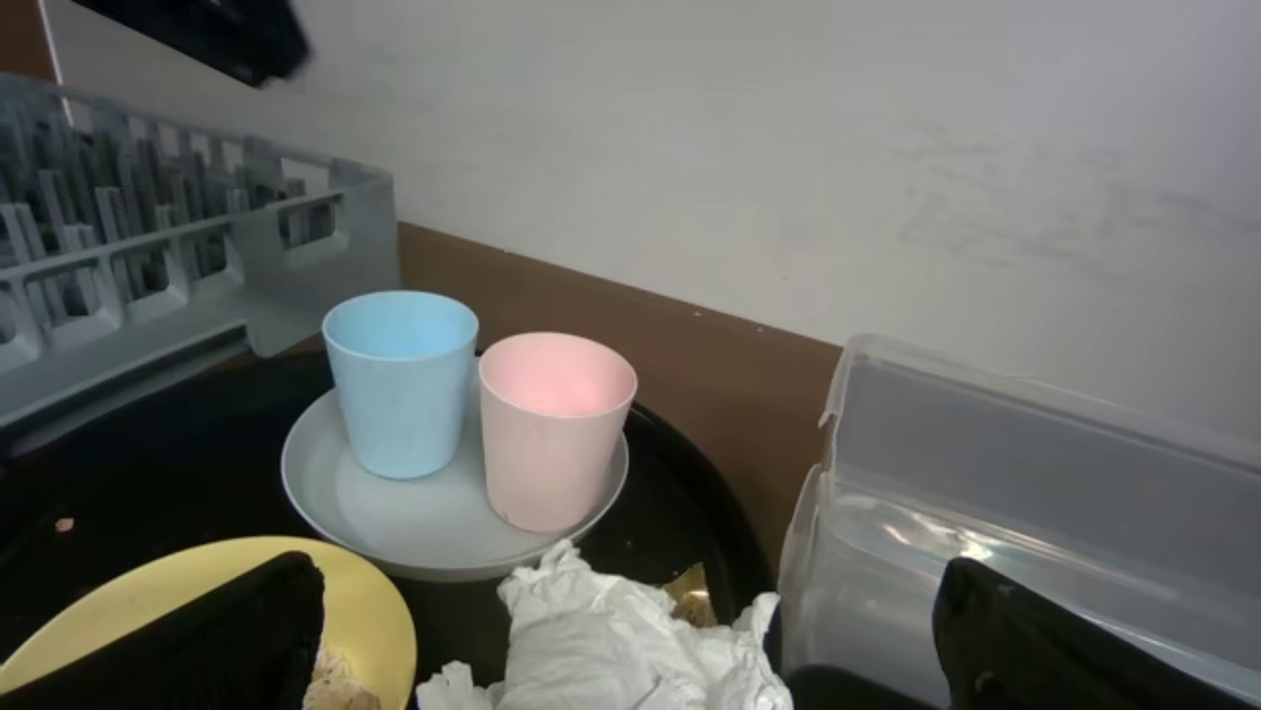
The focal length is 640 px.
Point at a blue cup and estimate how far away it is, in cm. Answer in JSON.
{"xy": [400, 334], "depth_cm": 35.5}
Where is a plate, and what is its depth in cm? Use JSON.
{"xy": [369, 632], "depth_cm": 23.6}
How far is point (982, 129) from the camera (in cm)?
50.1
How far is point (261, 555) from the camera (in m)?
0.246
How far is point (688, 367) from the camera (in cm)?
53.3
